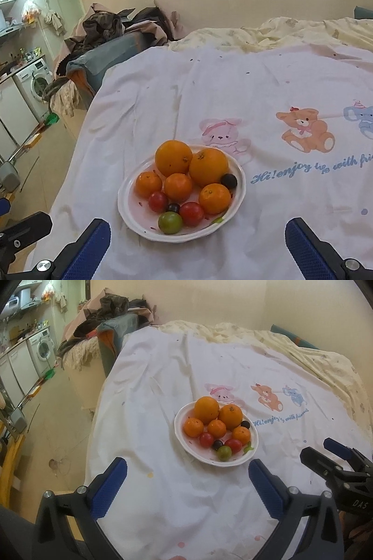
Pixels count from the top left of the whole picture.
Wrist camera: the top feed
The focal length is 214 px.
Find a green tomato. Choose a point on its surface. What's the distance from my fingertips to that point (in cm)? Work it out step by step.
Where the fingertips would meet: pixel (199, 218), depth ~ 12.9 cm
Green tomato: pixel (170, 223), depth ~ 27.0 cm
Forward = object depth - fingertip depth = 27.0 - 12.9 = 14.1 cm
Right of the fingertips ~ -3.7 cm
Down from the fingertips ~ 4.6 cm
Total distance = sqrt(forward**2 + right**2 + down**2) = sqrt(14.1**2 + (-3.7)**2 + 4.6**2) = 15.3 cm
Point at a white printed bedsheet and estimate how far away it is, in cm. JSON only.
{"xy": [275, 241], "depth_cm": 23.8}
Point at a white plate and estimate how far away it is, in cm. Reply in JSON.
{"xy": [129, 206], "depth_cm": 31.4}
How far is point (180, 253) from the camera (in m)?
0.258
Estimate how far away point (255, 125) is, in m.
0.409
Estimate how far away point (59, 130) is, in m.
1.918
